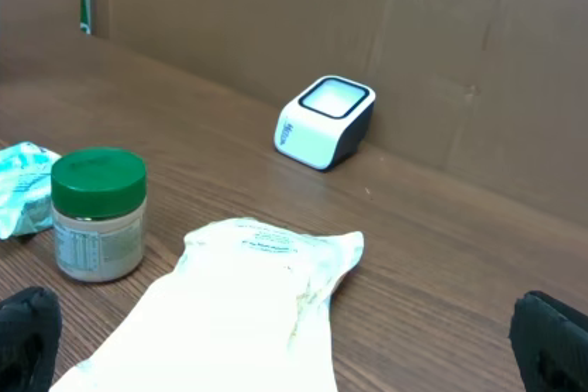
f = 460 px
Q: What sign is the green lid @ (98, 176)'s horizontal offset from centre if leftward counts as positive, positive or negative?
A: positive
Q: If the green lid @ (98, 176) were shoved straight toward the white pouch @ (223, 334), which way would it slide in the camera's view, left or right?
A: right
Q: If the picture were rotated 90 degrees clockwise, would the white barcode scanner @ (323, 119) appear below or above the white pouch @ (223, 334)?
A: below
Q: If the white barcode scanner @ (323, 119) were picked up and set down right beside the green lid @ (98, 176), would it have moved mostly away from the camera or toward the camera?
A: toward the camera
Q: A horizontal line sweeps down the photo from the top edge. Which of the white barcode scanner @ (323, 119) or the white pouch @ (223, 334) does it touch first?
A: the white barcode scanner
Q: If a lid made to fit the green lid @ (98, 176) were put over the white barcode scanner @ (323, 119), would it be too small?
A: yes
